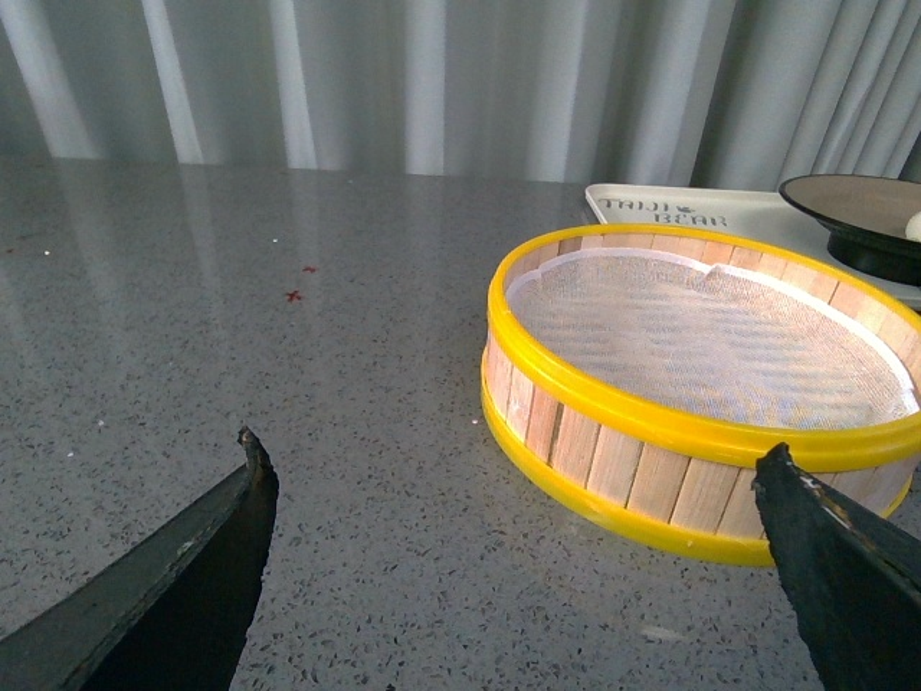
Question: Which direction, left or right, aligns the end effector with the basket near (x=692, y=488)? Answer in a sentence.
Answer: With the gripper as reference, the basket near (x=692, y=488) sits to the right.

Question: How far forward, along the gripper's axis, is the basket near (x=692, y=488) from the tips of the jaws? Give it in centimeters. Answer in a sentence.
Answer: The forward distance from the fingertips along the approach axis to the basket near (x=692, y=488) is 8.5 cm.

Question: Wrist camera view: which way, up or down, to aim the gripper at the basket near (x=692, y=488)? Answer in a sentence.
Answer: As shown by the wrist cam, the gripper reaches the basket near (x=692, y=488) in aim by moving down.

